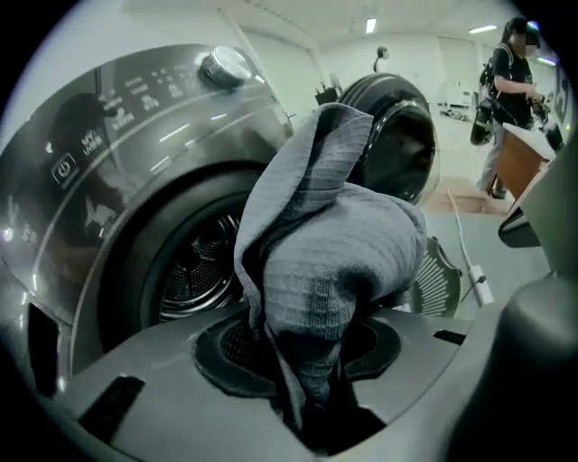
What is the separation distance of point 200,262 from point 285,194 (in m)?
0.636

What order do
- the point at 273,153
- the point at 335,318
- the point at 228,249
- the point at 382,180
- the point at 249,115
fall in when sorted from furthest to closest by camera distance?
1. the point at 228,249
2. the point at 382,180
3. the point at 273,153
4. the point at 249,115
5. the point at 335,318

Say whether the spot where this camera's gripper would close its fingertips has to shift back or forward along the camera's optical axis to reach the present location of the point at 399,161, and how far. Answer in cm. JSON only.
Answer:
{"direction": "forward", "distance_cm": 14.2}

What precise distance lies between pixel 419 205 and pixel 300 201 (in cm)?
49.7

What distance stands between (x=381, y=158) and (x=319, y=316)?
0.291m

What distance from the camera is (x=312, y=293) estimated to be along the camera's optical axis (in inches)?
2.55

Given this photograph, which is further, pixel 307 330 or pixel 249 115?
pixel 249 115

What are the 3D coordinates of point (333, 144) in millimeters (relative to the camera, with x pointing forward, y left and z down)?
(68, -23, -49)

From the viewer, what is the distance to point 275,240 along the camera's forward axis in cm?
7.9

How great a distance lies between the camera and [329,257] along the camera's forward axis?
0.216 feet

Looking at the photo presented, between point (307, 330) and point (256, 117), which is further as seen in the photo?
point (256, 117)

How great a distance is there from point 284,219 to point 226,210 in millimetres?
100

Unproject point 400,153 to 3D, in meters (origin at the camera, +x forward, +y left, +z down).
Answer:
(0.238, -0.243, -0.175)

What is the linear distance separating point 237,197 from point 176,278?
54.9cm

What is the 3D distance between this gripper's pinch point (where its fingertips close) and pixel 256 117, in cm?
21.8

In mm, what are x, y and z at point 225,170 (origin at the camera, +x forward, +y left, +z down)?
(127, 71, -63)

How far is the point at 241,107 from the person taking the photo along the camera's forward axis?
0.128 meters

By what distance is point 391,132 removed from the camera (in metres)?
0.194

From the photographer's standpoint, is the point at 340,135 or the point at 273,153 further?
the point at 273,153

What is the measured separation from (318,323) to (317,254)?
38 mm

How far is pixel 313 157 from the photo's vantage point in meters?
0.071

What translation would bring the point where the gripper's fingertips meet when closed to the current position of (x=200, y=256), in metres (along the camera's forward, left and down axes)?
(0.423, 0.417, 0.062)

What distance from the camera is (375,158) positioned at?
213mm

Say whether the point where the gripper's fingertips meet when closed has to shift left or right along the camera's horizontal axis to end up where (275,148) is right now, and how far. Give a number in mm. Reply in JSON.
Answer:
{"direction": "left", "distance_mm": 36}

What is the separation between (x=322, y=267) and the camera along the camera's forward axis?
0.065 meters

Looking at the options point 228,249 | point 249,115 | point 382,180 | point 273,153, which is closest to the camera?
point 249,115

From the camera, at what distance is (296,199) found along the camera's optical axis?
0.074 metres
